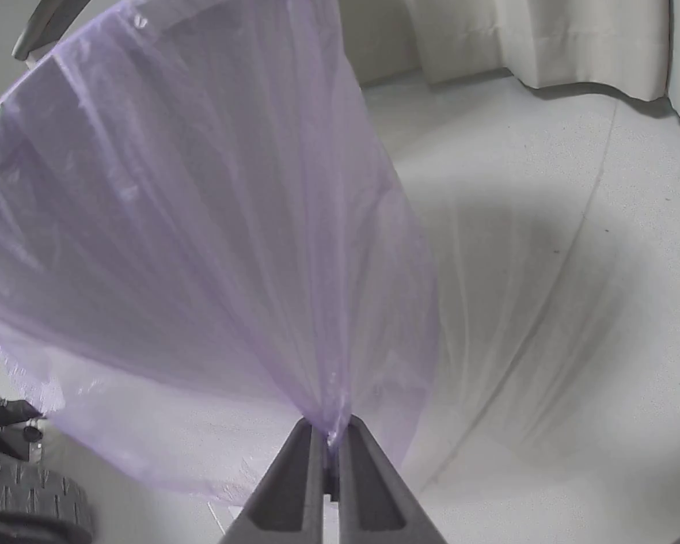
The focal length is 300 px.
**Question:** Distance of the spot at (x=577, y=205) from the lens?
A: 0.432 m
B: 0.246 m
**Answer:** B

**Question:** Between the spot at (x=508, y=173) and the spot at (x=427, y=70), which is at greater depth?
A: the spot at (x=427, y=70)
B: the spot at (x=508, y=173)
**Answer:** A

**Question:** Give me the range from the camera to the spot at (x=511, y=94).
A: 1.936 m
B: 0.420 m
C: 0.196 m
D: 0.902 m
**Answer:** B

